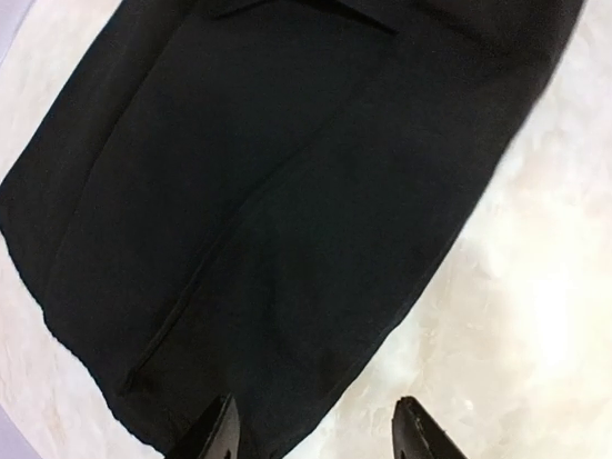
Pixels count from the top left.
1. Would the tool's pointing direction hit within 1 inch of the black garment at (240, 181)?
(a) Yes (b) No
b
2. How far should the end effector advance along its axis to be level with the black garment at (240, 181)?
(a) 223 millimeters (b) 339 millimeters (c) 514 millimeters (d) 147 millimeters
d
